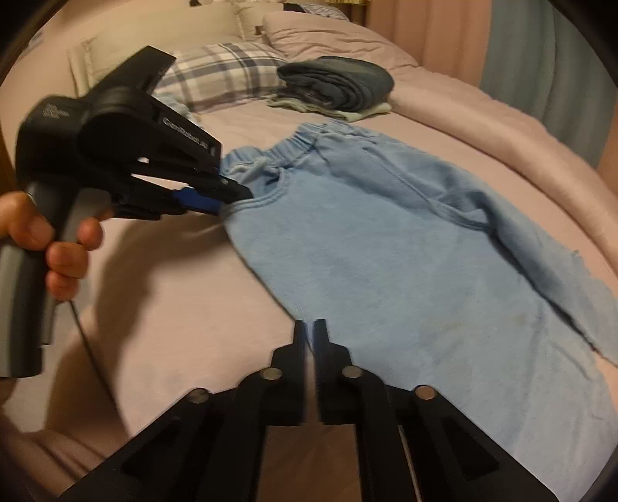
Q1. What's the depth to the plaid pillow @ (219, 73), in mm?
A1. around 421 mm

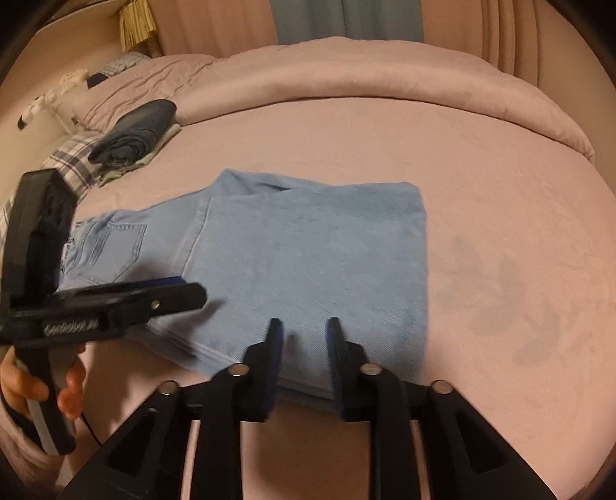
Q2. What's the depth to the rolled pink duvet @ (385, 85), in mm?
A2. around 369 mm

